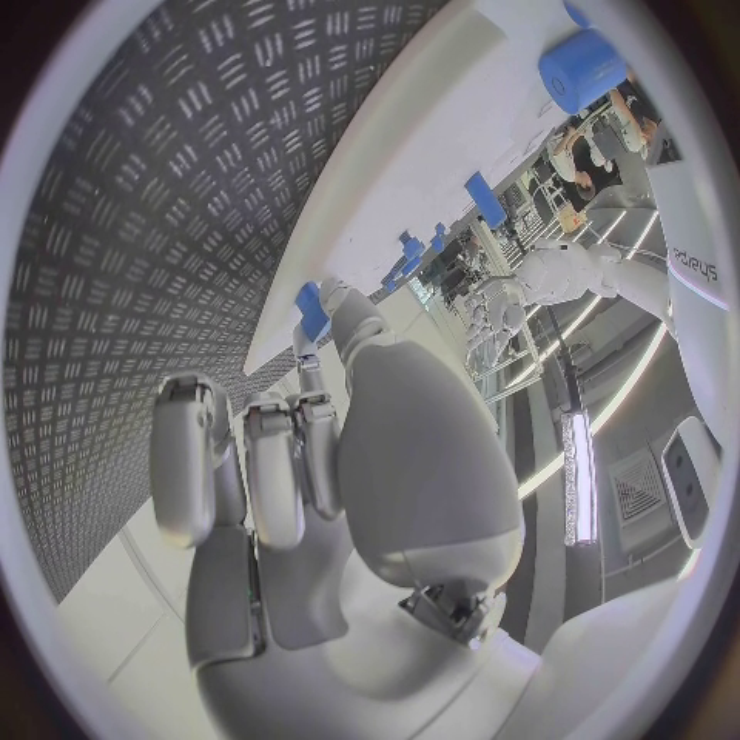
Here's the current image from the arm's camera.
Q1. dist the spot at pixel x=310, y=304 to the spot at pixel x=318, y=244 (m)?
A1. Roughly 0.044m in a straight line.

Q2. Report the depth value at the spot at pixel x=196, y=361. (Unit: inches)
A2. It's about 3.5in away.

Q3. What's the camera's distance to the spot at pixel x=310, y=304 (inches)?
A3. I'd estimate 4.7in.

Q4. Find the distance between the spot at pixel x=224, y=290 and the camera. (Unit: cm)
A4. 7.2cm from the camera.

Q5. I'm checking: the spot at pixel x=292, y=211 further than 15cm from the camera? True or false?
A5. False.

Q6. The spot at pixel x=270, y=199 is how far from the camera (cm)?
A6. Estimated at 5.6cm.

